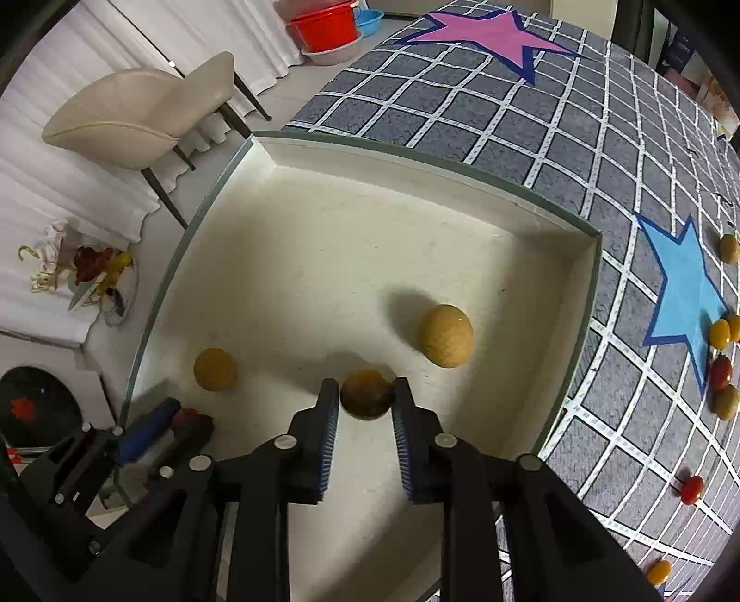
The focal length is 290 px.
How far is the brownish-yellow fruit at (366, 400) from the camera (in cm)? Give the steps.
Actual size ≈ 2.1 cm
Edge pixels: (366, 368), (366, 420)
Apparent size = 420 - 368 = 52 px
Depth = focal length · actual size / apparent size = 290 · 2.1 / 52 = 11.7 cm
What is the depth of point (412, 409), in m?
0.092
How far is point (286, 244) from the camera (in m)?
0.162
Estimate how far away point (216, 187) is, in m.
0.151
